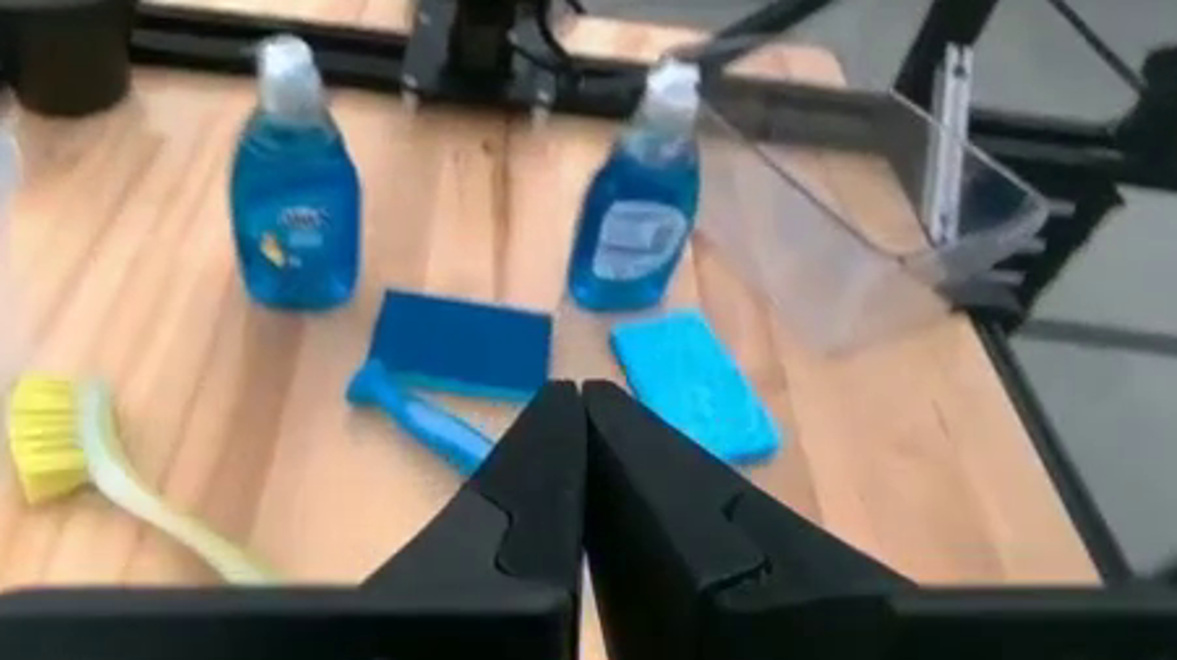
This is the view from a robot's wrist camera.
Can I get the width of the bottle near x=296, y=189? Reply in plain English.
The bottle near x=296, y=189 has a width of 6.5 centimeters.
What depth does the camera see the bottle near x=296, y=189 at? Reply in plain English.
The camera sees the bottle near x=296, y=189 at a depth of 45.6 centimeters.
